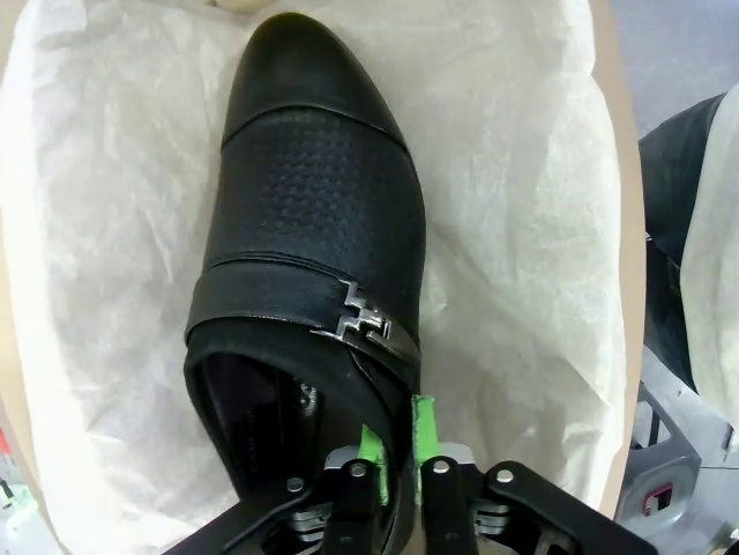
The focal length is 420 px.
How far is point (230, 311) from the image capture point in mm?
111

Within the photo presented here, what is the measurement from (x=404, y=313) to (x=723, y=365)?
0.314 metres

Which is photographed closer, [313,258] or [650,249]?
[313,258]

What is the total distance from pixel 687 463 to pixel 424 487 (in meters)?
1.101

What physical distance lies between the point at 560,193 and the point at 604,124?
1.09 inches

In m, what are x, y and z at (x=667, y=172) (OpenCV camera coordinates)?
(0.320, -0.123, 0.354)

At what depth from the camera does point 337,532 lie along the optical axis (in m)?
0.078

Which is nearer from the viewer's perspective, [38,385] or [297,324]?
[297,324]

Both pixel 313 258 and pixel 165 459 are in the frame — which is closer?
pixel 313 258

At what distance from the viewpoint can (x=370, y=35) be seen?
195 mm

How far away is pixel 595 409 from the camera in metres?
0.125

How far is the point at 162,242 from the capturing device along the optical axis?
0.245 metres

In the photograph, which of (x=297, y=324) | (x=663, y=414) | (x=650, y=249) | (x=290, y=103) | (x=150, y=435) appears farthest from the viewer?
(x=663, y=414)

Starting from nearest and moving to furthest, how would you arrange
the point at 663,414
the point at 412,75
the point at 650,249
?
the point at 412,75 → the point at 650,249 → the point at 663,414

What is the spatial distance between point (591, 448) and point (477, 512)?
6.3 cm

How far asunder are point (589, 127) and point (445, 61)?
0.095 meters

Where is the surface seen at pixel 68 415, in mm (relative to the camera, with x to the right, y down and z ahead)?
(-264, 112, 289)

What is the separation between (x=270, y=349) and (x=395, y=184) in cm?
7.8

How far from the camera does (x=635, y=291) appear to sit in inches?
9.05

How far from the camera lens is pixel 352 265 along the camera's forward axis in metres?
0.129

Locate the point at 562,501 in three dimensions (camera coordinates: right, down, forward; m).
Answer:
(0.045, 0.050, 0.081)

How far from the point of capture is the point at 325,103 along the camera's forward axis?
138mm

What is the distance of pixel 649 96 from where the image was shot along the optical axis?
3.433ft
